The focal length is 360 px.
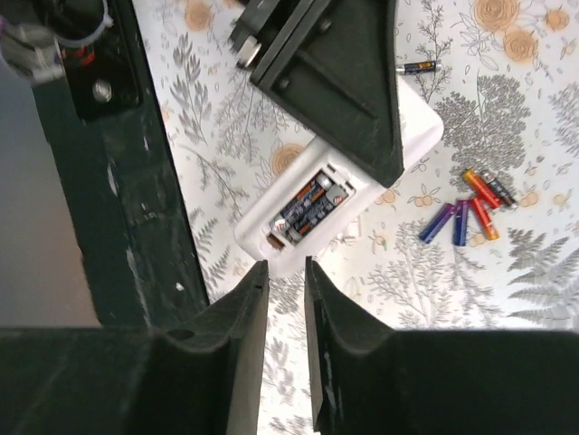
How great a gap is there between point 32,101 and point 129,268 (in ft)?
0.670

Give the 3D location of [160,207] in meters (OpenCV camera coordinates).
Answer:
(-0.132, -0.014, 0.362)

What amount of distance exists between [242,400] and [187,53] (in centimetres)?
35.2

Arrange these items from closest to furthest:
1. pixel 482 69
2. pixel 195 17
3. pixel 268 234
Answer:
1. pixel 268 234
2. pixel 482 69
3. pixel 195 17

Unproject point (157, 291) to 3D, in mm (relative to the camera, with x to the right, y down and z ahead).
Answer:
(-135, 72, 364)

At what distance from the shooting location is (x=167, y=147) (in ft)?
1.190

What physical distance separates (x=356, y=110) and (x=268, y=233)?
0.279 feet

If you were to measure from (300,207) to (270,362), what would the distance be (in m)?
0.216

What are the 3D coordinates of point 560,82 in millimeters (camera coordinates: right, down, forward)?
(249, -128, 324)

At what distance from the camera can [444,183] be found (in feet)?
1.100

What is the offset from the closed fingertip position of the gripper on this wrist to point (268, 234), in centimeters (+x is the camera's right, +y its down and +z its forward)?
(-1.1, -1.2, 6.0)

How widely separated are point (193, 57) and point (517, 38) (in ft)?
1.015

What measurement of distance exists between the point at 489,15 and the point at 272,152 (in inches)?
9.41

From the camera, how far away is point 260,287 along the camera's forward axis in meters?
0.124

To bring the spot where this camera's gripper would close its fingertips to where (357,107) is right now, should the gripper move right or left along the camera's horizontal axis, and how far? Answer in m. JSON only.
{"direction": "right", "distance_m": 0.033}

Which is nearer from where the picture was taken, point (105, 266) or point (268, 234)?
point (268, 234)

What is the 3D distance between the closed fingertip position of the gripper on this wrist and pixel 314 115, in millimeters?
74

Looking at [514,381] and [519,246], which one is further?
[519,246]

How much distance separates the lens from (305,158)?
0.636 ft

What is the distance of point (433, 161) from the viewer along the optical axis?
1.101ft

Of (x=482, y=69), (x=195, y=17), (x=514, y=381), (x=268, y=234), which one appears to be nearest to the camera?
(x=514, y=381)

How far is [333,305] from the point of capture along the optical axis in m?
0.095

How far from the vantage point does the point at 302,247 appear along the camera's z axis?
20.9cm

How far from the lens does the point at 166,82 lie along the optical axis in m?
0.355

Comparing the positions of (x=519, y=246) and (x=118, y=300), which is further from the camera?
(x=118, y=300)

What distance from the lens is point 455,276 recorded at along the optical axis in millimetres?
337

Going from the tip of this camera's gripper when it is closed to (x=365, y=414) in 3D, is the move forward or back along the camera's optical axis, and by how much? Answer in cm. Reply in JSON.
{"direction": "back", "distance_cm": 9.2}
